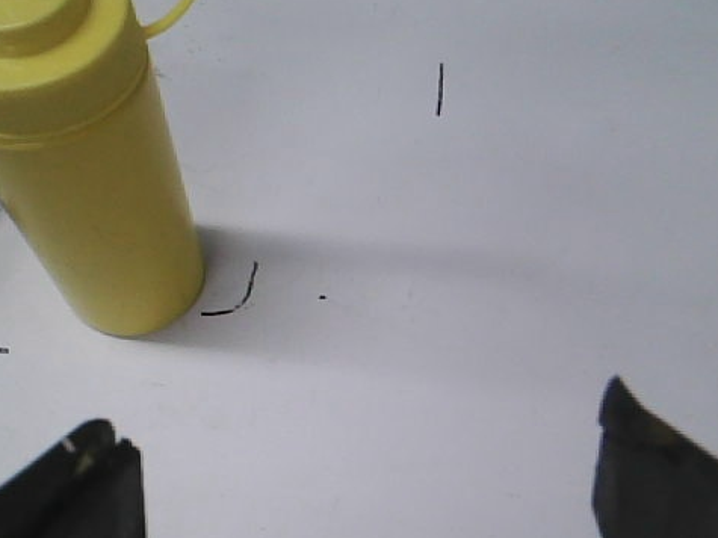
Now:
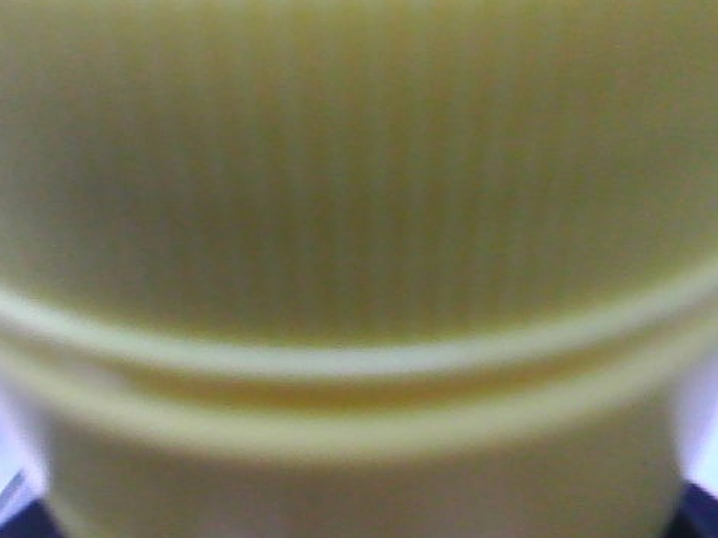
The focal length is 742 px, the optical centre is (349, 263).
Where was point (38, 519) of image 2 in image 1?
on the gripper
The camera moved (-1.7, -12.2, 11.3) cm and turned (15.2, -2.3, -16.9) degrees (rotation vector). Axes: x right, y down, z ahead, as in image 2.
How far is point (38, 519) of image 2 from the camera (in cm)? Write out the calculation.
In image 1: it moves with the camera, so can't triangulate
Depth ≈ 6.3 cm
